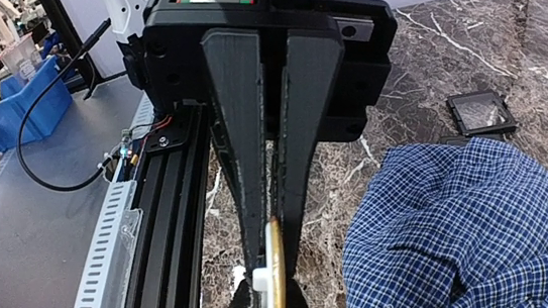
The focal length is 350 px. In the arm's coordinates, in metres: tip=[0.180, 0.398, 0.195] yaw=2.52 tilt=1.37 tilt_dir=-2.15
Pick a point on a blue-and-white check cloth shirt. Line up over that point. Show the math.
Blue-and-white check cloth shirt: pixel (469, 239)
Spot straight below the gripper: (269, 292)
Offset right in the image ≈ 0.109 m
Offset up in the image ≈ 0.059 m
Image right, in the arm's axes = (cos(yaw), sin(yaw)) = (cos(2.52), sin(2.52)) = (-0.813, 0.582)
Image up, in the arm's axes = (-sin(yaw), cos(yaw)) = (-0.582, -0.813)
Move = offset right × image right + offset up × image up = 0.109 × (-0.813, 0.582) + 0.059 × (-0.582, -0.813) = (-0.123, 0.015) m
Goal = tip + move = (0.180, 0.398) + (-0.123, 0.015) = (0.057, 0.413) m
Length of the move = √((-0.123)² + 0.015²) = 0.124 m
Lined up before the move (within 0.02 m)? 0.124 ≥ 0.02, so no
